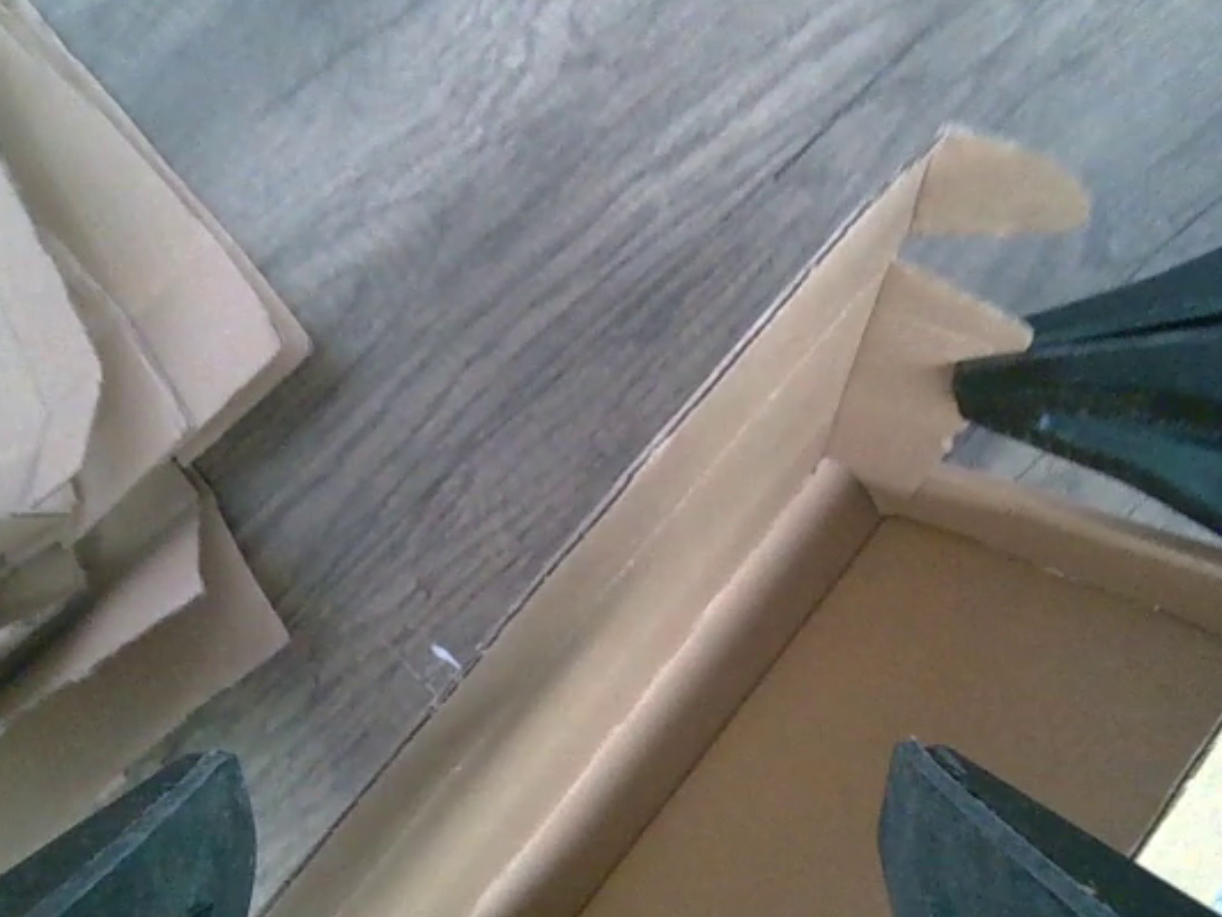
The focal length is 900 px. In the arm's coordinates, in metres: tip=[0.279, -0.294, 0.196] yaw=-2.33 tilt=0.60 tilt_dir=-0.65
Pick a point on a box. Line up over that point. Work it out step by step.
Box: pixel (628, 823)
Spot straight below the gripper: (614, 683)
Offset right in the image ≈ 0.004 m
Offset up in the image ≈ -0.040 m
Image right, in the arm's axes = (cos(yaw), sin(yaw)) = (cos(-2.33), sin(-2.33)) = (-0.688, -0.725)
Image up, in the arm's axes = (-sin(yaw), cos(yaw)) = (0.725, -0.688)
Move = offset right × image right + offset up × image up = 0.004 × (-0.688, -0.725) + (-0.040) × (0.725, -0.688) = (-0.032, 0.025) m
Target = tip + move = (0.279, -0.294) + (-0.032, 0.025) = (0.247, -0.269) m
Length of the move = √((-0.032)² + 0.025²) = 0.041 m
Lined up already (within 0.02 m)? 0.041 ≥ 0.02, so no
